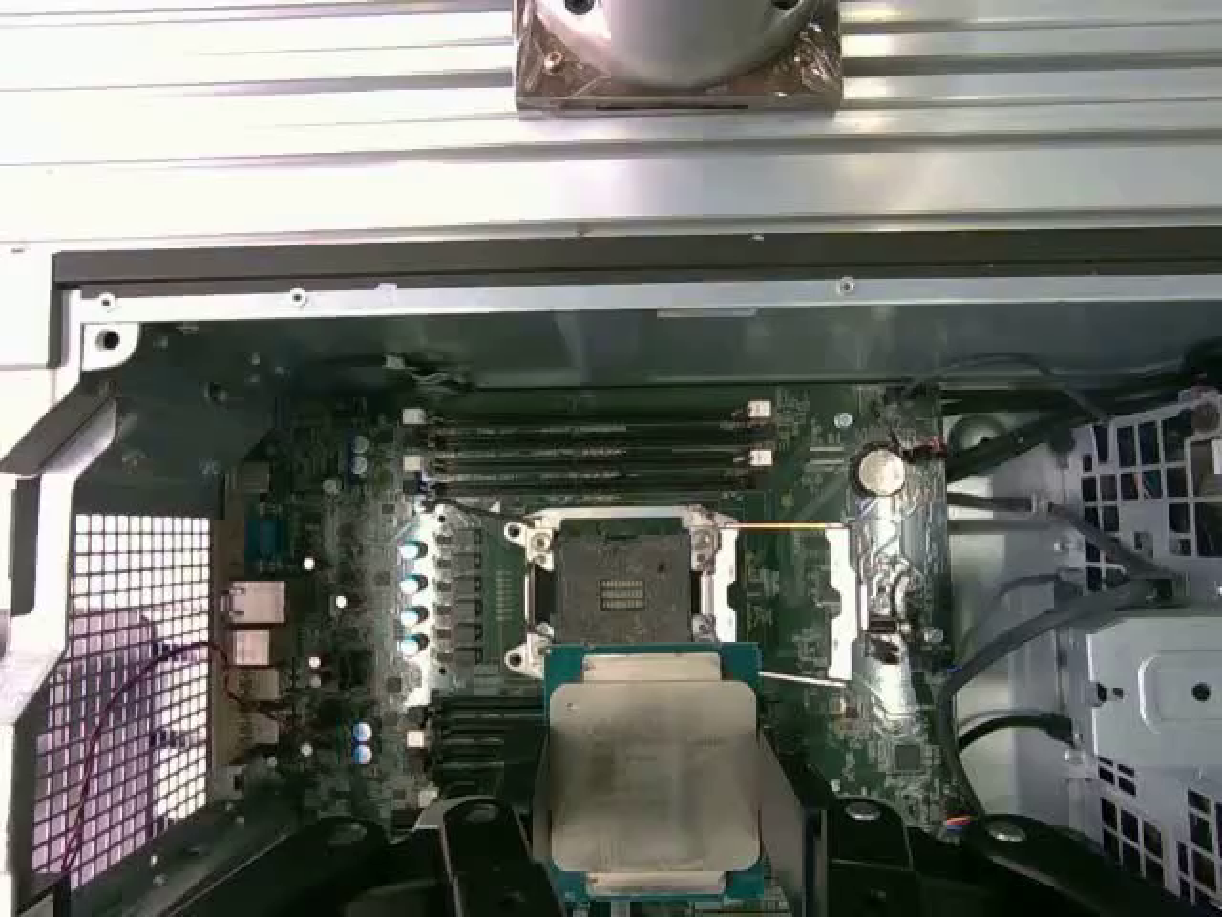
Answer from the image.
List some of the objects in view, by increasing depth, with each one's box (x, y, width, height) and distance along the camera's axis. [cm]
1. silver metal device: [546, 653, 214, 243]; 15.4 cm
2. black cable: [947, 491, 222, 88]; 29.4 cm
3. black cable: [941, 371, 258, 45]; 30.9 cm
4. black cable: [959, 713, 114, 40]; 32.7 cm
5. green computer motherboard: [244, 384, 711, 447]; 33.5 cm
6. black cable: [945, 390, 229, 93]; 34.0 cm

